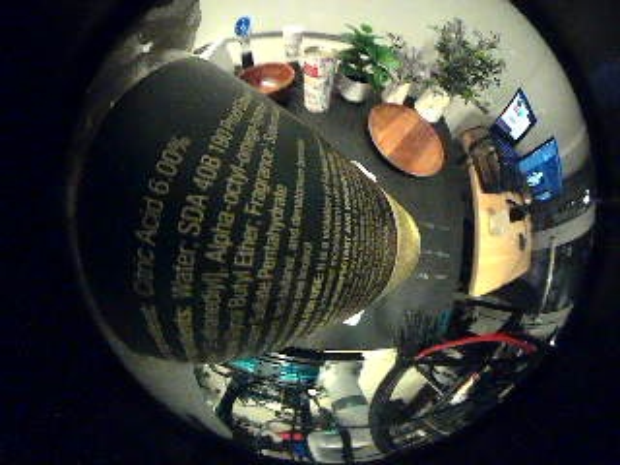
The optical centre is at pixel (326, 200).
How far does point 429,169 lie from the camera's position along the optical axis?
0.355 metres

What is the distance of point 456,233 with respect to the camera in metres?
0.352

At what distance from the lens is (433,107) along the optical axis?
14.41 inches

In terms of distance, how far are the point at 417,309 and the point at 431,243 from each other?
7.28 inches

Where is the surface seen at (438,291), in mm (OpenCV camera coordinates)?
(307, 272, 300)

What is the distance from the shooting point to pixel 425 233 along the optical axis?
0.341m

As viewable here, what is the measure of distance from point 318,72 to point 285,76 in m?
0.163

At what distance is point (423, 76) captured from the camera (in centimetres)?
30.4

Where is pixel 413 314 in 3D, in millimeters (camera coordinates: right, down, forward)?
(217, 312, 276)

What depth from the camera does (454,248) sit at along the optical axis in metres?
0.338

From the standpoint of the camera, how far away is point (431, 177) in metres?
0.394

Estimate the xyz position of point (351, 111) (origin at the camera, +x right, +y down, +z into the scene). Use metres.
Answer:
(0.067, -0.276, 0.428)

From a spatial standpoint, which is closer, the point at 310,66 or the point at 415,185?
the point at 310,66

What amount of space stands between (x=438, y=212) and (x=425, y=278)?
0.191 metres

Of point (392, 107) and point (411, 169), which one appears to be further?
point (392, 107)

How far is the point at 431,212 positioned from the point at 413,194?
0.246 ft

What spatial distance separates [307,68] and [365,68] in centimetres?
16.1

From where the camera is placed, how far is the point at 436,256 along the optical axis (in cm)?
32.6

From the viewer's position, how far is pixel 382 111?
395 mm

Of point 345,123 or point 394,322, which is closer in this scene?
point 394,322

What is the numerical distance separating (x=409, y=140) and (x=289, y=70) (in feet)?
1.356
